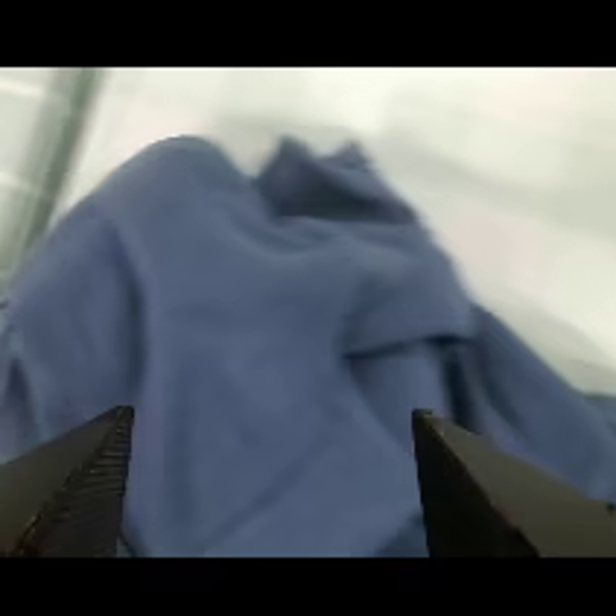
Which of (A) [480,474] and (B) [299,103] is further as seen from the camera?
(B) [299,103]

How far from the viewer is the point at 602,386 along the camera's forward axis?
0.976ft

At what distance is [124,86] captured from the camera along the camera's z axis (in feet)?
1.11

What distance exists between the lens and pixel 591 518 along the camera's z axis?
3.18 inches

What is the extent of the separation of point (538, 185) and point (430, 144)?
1.98 inches

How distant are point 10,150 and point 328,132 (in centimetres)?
15.8

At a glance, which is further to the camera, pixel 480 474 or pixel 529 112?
pixel 529 112

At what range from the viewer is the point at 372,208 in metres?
0.31

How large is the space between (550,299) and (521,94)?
0.09 m

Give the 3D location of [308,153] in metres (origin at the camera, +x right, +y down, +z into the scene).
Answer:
(0.000, -0.069, 0.316)

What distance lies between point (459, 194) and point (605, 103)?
0.07 meters

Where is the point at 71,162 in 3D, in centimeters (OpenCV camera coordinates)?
(-11.5, -7.1, 33.8)

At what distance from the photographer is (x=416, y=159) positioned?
0.32 m

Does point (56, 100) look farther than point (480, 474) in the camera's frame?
Yes

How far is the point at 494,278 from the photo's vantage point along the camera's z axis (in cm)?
30.8

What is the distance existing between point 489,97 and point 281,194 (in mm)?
102

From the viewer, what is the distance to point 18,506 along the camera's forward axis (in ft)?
0.26

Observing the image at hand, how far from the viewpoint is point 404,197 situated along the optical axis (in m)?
0.32

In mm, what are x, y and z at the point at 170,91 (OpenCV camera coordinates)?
(-66, -104, 336)

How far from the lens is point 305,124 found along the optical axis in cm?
32.6

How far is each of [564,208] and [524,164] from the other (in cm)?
2.6
